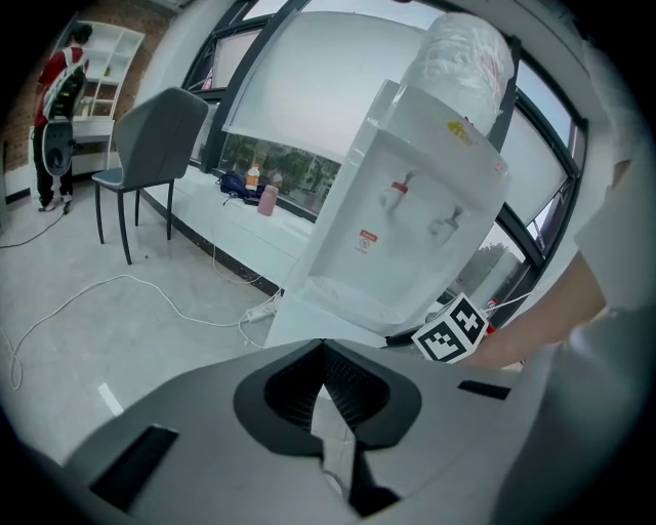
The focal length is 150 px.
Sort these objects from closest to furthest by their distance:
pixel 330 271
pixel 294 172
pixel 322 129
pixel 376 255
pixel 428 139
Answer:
pixel 428 139 → pixel 376 255 → pixel 330 271 → pixel 322 129 → pixel 294 172

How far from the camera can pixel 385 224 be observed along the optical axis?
268 mm

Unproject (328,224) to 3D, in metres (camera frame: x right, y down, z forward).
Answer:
(0.006, -0.065, 0.257)

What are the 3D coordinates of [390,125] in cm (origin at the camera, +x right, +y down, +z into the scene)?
(9.7, -20.4, 17.5)

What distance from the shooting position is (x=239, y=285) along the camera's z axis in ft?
2.532

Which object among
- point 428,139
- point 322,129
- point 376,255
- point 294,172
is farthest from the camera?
point 294,172

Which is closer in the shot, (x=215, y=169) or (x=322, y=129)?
(x=322, y=129)

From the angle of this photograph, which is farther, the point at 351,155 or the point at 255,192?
the point at 255,192

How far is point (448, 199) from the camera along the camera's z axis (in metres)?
0.222

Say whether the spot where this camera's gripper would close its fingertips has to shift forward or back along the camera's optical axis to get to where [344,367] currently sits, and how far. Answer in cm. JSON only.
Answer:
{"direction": "back", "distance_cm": 3.5}

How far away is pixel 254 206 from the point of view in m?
0.756

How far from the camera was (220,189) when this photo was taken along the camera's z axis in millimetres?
746

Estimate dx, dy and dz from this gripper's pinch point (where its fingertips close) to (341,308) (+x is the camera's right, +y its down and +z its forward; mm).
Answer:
(26, 37, 188)

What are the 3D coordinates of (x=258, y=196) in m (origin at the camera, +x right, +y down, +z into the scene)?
(-0.398, -0.399, 0.852)

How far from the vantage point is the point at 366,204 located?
0.852 feet

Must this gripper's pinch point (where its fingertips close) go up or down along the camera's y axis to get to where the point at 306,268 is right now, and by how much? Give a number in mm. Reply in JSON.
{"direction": "up", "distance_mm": 42}

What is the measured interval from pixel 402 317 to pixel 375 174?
0.302 m

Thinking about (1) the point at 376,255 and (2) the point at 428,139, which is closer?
(2) the point at 428,139

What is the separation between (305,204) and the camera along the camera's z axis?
0.984 m

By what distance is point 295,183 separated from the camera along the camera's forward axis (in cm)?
94.6

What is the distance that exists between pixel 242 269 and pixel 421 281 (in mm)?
828

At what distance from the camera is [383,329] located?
1.037 ft

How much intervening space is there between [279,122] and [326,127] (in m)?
0.332

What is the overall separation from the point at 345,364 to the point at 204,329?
682mm

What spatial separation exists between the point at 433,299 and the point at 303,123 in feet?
3.624

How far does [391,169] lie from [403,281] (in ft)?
0.718

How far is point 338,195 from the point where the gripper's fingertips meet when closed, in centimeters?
20.4
